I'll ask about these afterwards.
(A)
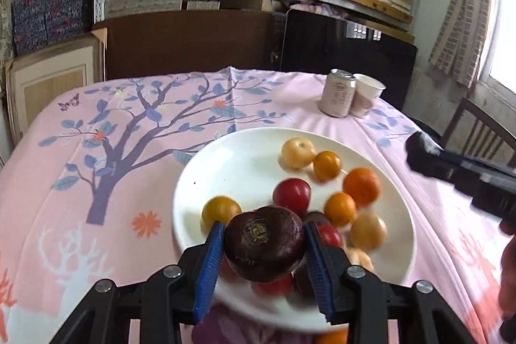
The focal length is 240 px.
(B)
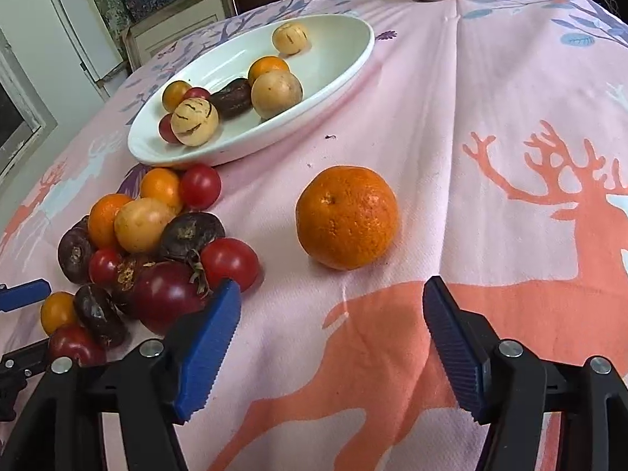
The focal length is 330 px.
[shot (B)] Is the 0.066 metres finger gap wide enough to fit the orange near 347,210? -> Yes.
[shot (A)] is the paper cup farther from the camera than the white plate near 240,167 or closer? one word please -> farther
